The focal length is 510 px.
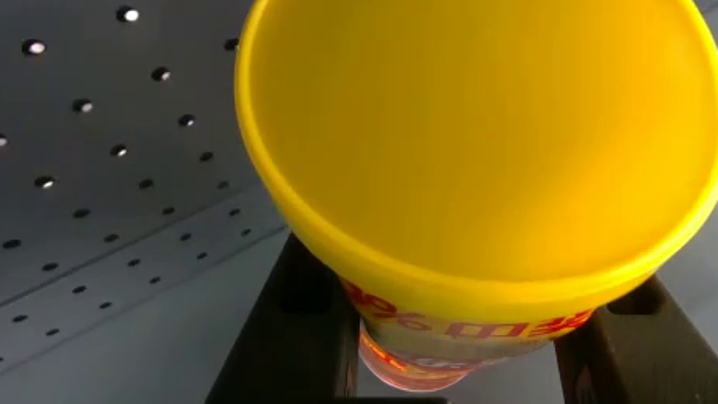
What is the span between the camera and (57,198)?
206mm

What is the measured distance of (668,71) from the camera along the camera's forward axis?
2.49 inches

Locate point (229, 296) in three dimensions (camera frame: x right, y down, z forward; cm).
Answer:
(-6.5, 4.8, 27.1)

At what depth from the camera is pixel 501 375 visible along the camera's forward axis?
24.2 cm

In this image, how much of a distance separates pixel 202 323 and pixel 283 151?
8.86 inches

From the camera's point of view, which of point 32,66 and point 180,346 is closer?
point 32,66

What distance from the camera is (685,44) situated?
0.064 m

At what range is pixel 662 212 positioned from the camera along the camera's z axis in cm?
5.7

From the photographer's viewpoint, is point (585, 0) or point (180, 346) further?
point (180, 346)

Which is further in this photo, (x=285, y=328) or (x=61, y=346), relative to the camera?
(x=61, y=346)

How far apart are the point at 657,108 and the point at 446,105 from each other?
0.090 ft

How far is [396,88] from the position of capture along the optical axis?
0.065 meters

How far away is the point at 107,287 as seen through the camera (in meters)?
0.254

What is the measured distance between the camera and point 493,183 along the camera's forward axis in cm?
5.9

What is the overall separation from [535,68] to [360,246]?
0.109ft

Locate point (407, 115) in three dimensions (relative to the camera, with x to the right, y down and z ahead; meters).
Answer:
(0.006, -0.011, 0.063)

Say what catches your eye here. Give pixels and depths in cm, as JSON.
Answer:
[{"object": "yellow lid", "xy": [485, 101], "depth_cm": 6.3}]
